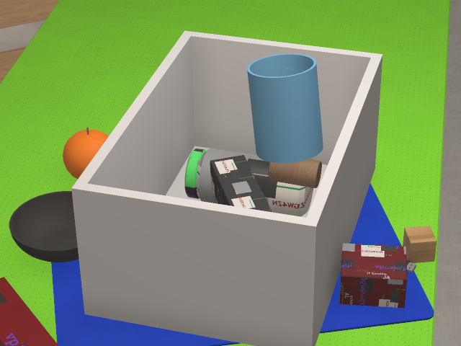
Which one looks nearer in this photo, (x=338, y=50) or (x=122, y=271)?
(x=122, y=271)

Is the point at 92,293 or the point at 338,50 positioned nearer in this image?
the point at 92,293

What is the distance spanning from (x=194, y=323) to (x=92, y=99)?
554mm

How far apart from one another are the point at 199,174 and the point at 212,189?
0.040 metres

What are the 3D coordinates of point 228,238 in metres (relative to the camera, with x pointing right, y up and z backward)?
(-0.002, -0.067, -1.180)

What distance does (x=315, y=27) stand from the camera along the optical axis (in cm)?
189.9

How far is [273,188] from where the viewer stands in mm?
1407

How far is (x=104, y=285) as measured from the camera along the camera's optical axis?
4.144ft

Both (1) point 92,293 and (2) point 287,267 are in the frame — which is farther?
(1) point 92,293

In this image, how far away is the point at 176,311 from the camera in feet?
4.114

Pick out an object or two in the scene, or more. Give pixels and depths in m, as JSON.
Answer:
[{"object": "block", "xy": [419, 244], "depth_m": 1.351}, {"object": "mug", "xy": [285, 107], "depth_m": 1.330}]

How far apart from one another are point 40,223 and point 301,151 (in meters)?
0.335

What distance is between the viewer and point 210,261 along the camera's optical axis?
1203 mm

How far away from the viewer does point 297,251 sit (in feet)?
3.816

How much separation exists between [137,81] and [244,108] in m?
0.278

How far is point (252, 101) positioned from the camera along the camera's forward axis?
1.356 metres

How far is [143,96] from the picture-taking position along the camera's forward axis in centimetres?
136.2

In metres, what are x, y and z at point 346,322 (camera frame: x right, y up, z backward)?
(0.128, -0.165, -1.279)
